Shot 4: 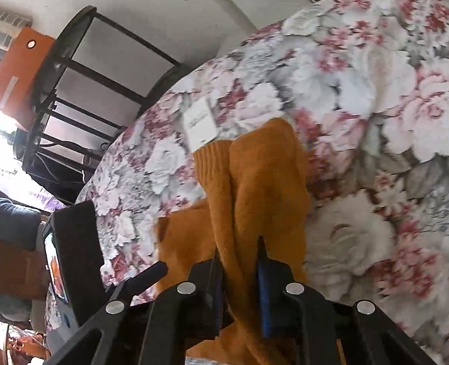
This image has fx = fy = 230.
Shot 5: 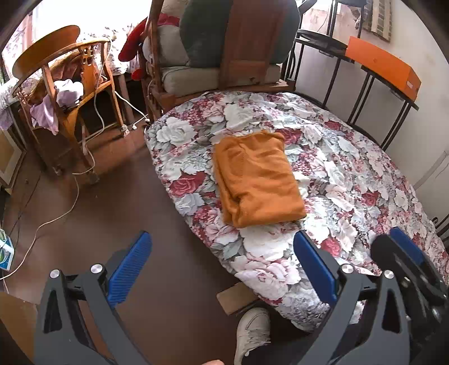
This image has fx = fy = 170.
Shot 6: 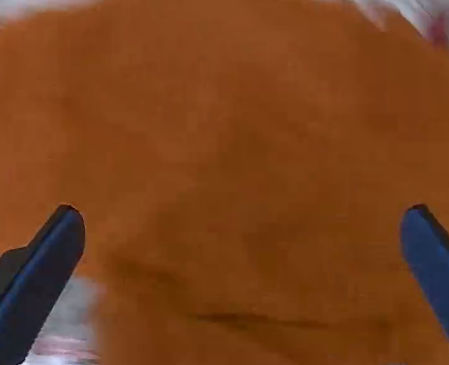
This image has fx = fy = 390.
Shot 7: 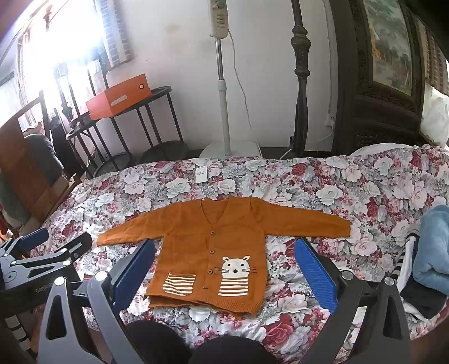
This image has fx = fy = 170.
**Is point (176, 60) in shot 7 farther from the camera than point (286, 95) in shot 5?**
yes

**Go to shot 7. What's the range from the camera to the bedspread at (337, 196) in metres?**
0.501

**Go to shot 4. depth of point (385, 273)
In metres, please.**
0.136

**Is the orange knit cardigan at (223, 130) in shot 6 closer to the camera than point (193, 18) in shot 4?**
yes

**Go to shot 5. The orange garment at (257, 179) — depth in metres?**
0.304

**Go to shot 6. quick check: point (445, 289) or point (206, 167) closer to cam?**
point (445, 289)

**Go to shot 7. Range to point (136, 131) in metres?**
1.054

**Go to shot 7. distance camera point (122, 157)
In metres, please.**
1.115

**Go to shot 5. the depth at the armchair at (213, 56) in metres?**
0.397

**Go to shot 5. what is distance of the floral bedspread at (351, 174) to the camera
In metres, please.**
0.410

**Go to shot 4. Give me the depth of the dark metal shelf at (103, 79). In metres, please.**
0.495

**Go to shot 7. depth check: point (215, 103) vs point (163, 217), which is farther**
point (215, 103)

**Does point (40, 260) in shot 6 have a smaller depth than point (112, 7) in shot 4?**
yes

